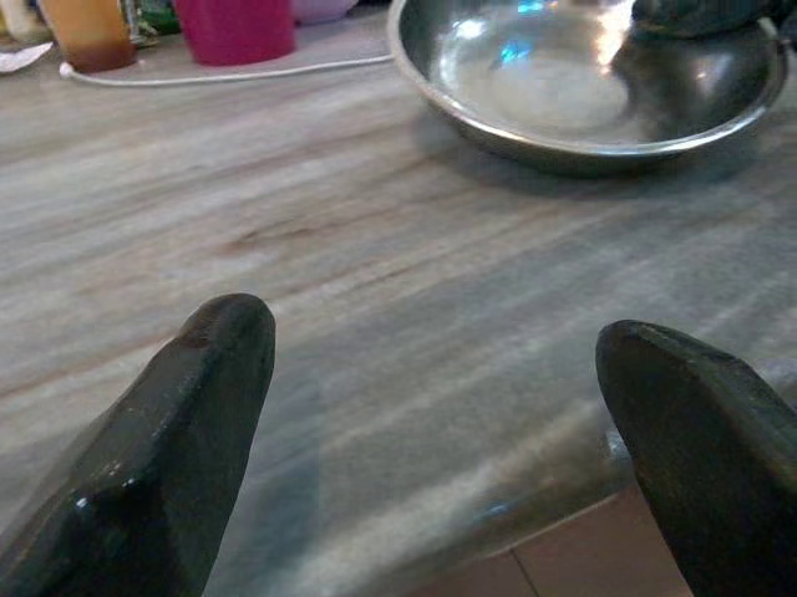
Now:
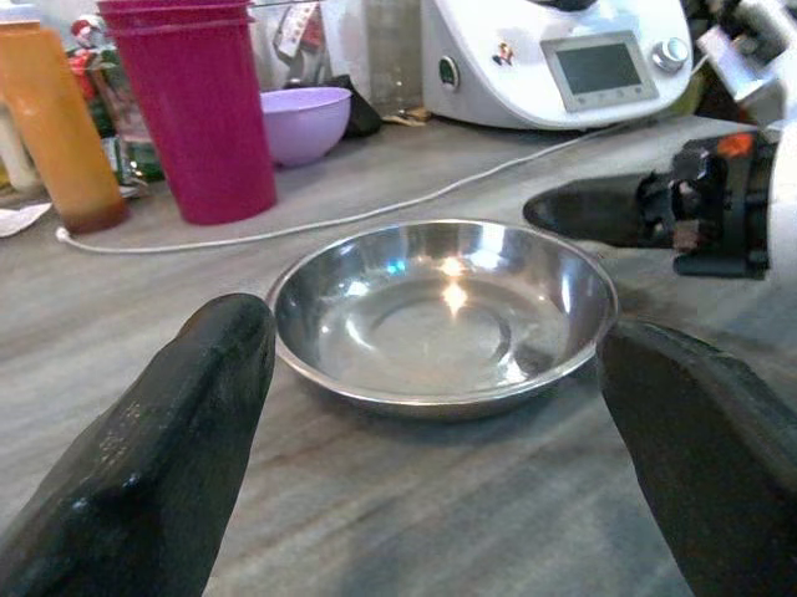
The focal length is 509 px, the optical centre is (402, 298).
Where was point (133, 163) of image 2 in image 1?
[140, 12]
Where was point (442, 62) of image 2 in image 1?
out of view
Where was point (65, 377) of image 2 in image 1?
[73, 174]
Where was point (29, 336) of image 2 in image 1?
[33, 145]
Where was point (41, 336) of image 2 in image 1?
[46, 145]
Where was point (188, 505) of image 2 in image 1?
on the gripper
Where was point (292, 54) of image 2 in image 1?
out of view
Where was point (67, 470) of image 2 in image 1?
on the gripper
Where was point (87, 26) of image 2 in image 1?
out of view
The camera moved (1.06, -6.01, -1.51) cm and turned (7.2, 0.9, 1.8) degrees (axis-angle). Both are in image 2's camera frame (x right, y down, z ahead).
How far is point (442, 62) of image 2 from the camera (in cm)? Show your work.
Match in image 1: out of view, so can't triangulate
Depth by eye ≈ 55.3 cm
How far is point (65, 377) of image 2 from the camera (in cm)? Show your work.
Match in image 1: (73, 174)
Lens distortion: small
Corrected for the turn = (73, 174) rotated by (-7.2, -0.9, -1.8) degrees = (66, 249)
Shift in y = 249 − 377 = -128 px
Pixels from centre = 249 − 298 = -49 px
Depth = (focal length × move down − pixels from centre × move ahead) / shift = (509 × (-6.01) − (-49) × (-1.51)) / (-128) = (-3059.09 − 73.99) / (-128) = -3133.08 / (-128) = 24.5 cm
